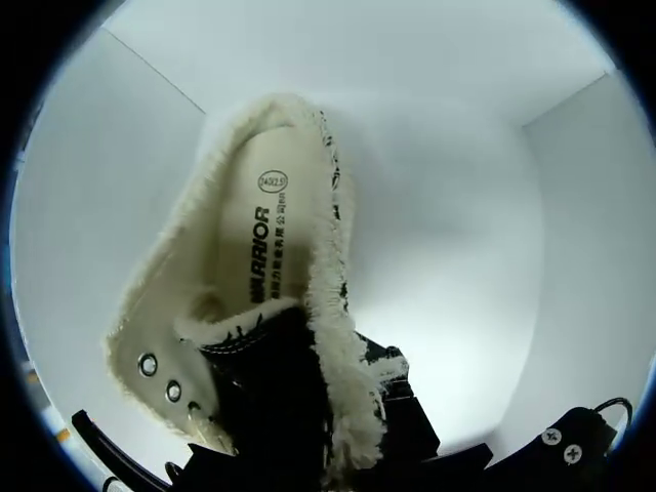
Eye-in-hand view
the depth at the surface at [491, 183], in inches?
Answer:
5.1
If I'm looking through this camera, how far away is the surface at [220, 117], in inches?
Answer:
5.0
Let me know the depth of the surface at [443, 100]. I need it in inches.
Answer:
5.0
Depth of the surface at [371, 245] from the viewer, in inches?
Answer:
5.2
